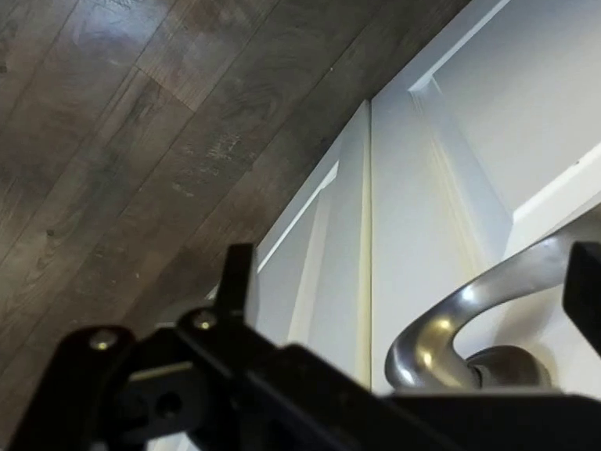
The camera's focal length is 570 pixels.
1. From this vantage point, how far off is point 330,322?
45.8 centimetres.
2. Depth reading at point 415,69?
98.4 centimetres.
3. Straight-line distance, point 415,69 to point 170,16?
48.5 centimetres.
4. Can you tell how far point 455,47 is from the camera?
85.2 centimetres.
5. Find the distance between point 25,110 and the camera.
121.7 centimetres.
6. Please report how much more distance separates the camera from point 25,218 than from point 330,193.
48.8 centimetres.
7. Please report the distance between the lens and point 170,16.
110.8 centimetres.
